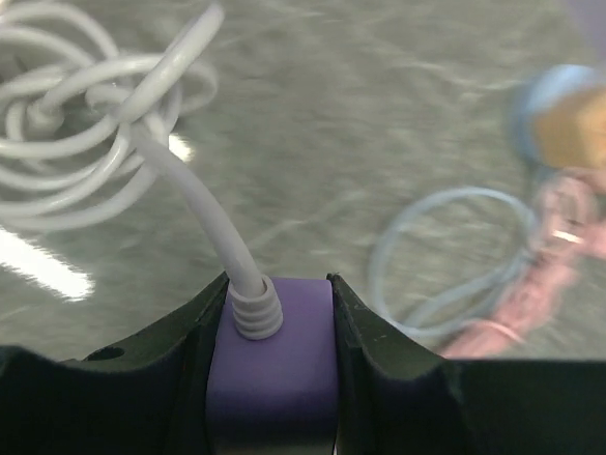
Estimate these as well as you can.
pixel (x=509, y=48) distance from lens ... 41.3 centimetres
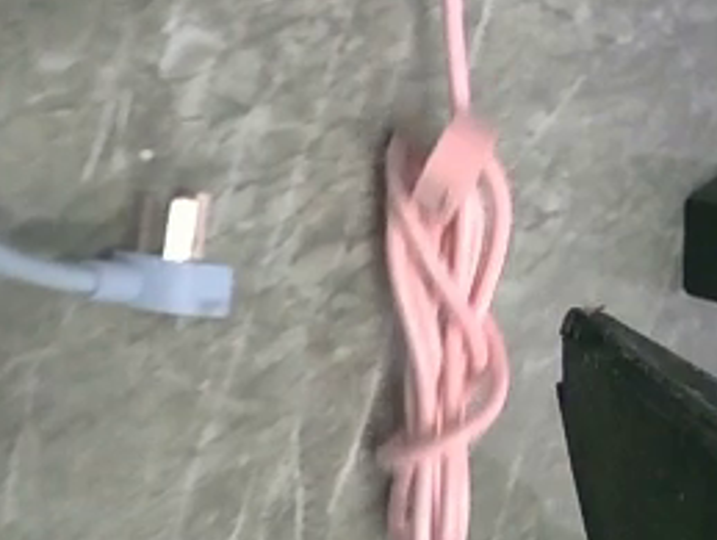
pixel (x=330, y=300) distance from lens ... 40.2 centimetres
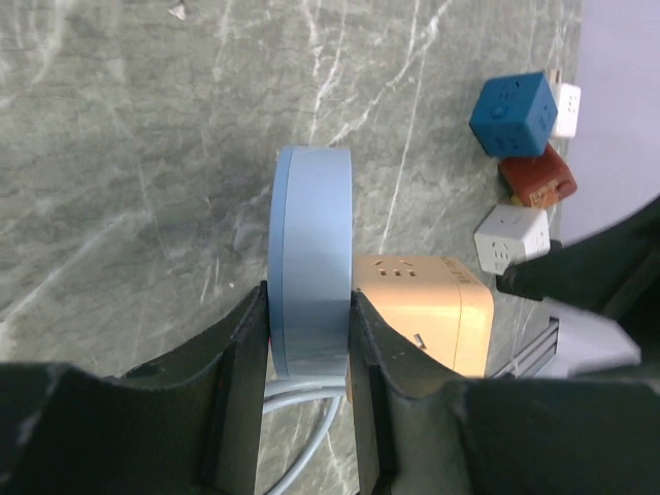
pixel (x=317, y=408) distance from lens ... 34.0 centimetres
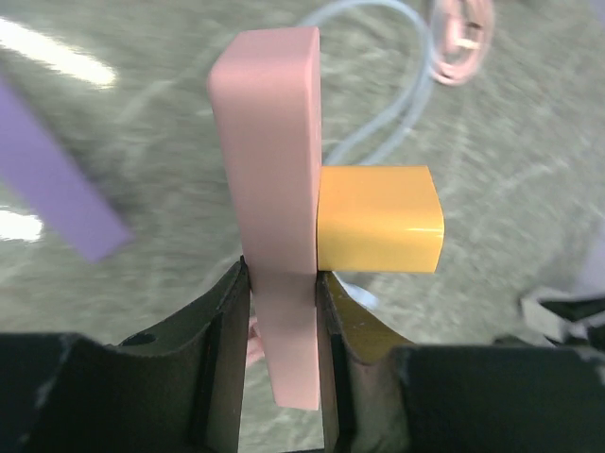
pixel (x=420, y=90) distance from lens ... 40.7 centimetres
